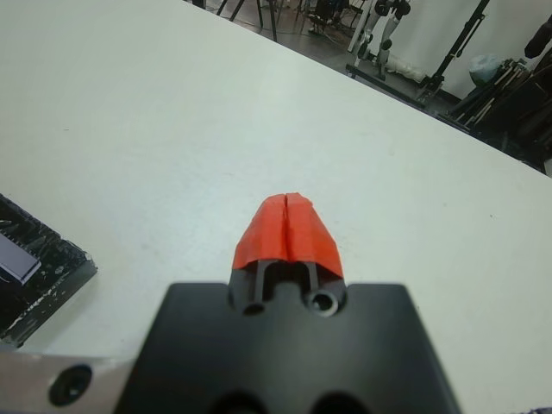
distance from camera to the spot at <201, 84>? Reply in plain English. The camera is 33.9 cm from the spot at <201, 84>.
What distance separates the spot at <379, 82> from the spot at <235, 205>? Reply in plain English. Straight line: 288.1 cm.
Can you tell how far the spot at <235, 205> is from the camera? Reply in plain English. Its depth is about 22.2 cm.
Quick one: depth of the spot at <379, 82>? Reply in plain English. 255.0 cm from the camera.
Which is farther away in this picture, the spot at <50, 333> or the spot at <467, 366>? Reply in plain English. It's the spot at <467, 366>.
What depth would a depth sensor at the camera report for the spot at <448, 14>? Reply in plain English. It's 248.0 cm away.
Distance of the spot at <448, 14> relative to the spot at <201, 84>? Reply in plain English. That's roughly 333.5 cm.
